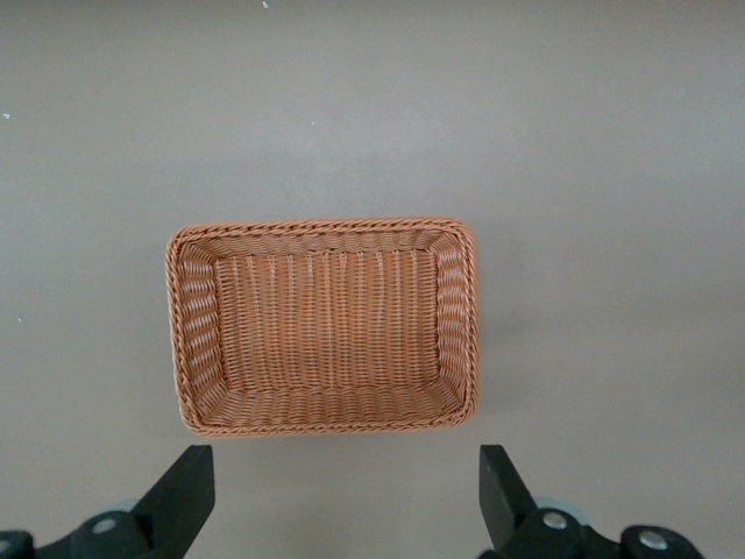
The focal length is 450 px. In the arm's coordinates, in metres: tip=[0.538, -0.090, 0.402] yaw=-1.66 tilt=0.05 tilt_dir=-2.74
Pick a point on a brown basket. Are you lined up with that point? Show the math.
Brown basket: pixel (321, 225)
Where the gripper would land: (360, 292)
Gap right in the image ≈ -0.040 m
Gap up in the image ≈ 0.083 m
Image right, in the arm's axes = (cos(yaw), sin(yaw)) = (cos(-1.66), sin(-1.66)) = (-0.089, -0.996)
Image up, in the arm's axes = (-sin(yaw), cos(yaw)) = (0.996, -0.089)
Move = gap right × image right + gap up × image up = -0.040 × (-0.089, -0.996) + 0.083 × (0.996, -0.089) = (0.086, 0.032) m
New position = tip + move = (0.538, -0.090) + (0.086, 0.032) = (0.624, -0.058) m
Length of the move = √(0.086² + 0.032²) = 0.092 m
Lined up (within 0.02 m)? 0.092 ≥ 0.02, so no
